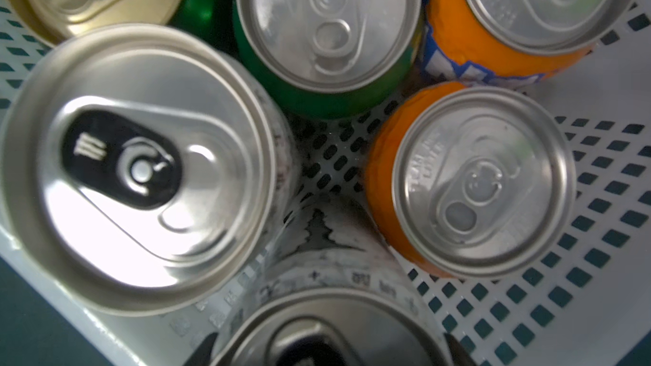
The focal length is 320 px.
1. In the OpenGL convention, where the camera looks down the negative z axis, which object has a z value nearer to zero, the tall silver can at [148, 170] or the orange aluminium Fanta can at [470, 174]?
the tall silver can
2. If the camera fired its flash, would the orange aluminium Fanta can at [470, 174] catch less of that light than the tall silver can at [148, 170]?
yes
